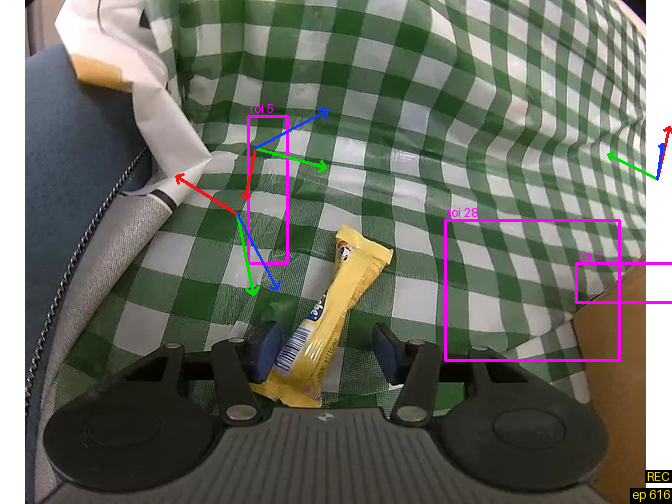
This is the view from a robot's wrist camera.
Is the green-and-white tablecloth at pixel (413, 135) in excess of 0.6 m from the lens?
no
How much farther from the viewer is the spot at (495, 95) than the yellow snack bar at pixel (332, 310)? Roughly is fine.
around 0.08 m
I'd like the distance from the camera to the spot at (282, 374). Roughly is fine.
around 0.14 m
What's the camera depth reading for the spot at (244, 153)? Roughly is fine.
around 0.26 m
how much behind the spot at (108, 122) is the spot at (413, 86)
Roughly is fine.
around 0.10 m
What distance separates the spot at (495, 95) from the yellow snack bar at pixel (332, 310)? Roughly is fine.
around 0.29 m
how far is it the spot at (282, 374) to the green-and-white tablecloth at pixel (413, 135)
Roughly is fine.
around 0.28 m
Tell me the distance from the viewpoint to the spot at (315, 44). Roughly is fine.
around 0.22 m
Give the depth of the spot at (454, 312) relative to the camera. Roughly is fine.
around 0.19 m
